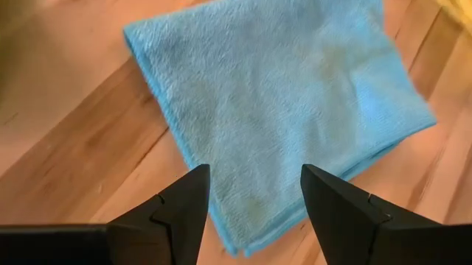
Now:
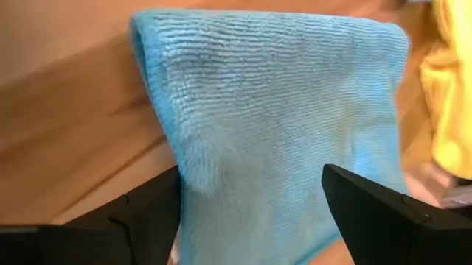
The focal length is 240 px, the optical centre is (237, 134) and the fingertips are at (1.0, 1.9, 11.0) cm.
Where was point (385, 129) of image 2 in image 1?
[384, 59]
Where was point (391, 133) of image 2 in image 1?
[392, 61]
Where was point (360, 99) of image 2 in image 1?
[343, 39]
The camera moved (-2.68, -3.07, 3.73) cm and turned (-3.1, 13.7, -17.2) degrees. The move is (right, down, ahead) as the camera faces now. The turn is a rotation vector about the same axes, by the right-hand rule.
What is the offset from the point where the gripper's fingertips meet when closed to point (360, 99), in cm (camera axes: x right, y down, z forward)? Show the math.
In image 1: (343, 39)
Lens distortion: small
Without the rotation = (343, 39) rotated by (3.1, -13.7, 17.2) degrees = (305, 58)
Disparity in x = 305 - 360 = -55 px
Pixels from centre = 305 - 237 = 68 px
Depth = (focal length * move right - pixels from centre * move ahead) / disparity = (240 * (-2.68) - 68 * 3.73) / (-55) = (-643.2 - 253.64) / (-55) = -896.84 / (-55) = 16.3 cm
Right of the camera = (x - centre x) * depth / focal length = (360 - 237) * 16.3 / 240 = 8.4 cm
Down from the camera = (y - centre y) * depth / focal length = (99 - 134) * 16.3 / 240 = -2.4 cm
From the fingertips = (right, down, depth) - fingertips = (8.4, -2.4, 16.3) - (1.0, 1.9, 11.0) = (7.4, -4.3, 5.3) cm
Between the fingers? no
